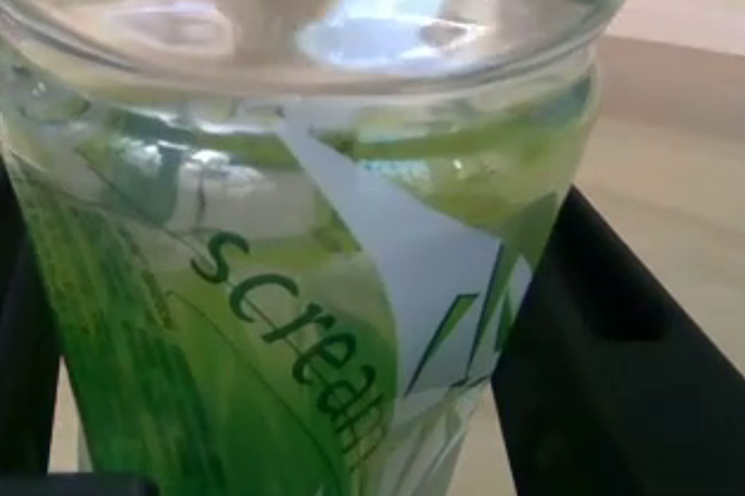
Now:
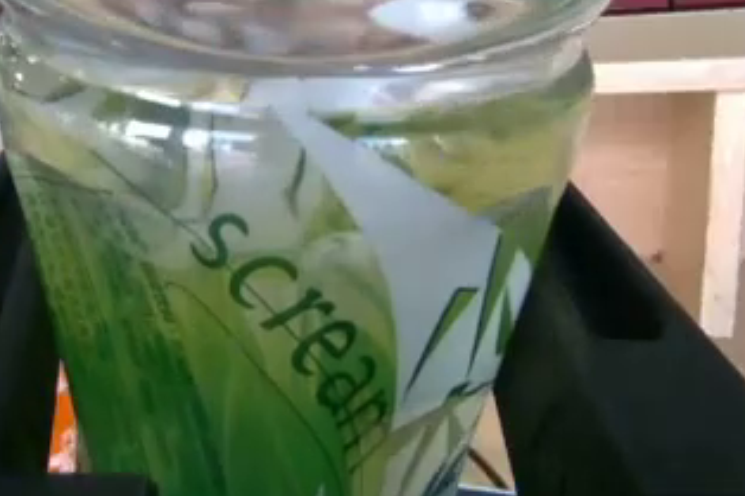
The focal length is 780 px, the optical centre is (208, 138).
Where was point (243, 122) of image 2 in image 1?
moved
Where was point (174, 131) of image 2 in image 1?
moved
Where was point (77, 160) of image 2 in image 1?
moved
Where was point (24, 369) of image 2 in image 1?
on the gripper
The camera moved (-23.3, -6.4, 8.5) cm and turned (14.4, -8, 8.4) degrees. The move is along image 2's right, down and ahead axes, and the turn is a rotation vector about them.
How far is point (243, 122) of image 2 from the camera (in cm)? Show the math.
Match in image 1: it moved, so can't triangulate
Depth ≈ 7.0 cm
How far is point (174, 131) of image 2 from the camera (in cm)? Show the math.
Match in image 1: it moved, so can't triangulate
Depth ≈ 7.2 cm
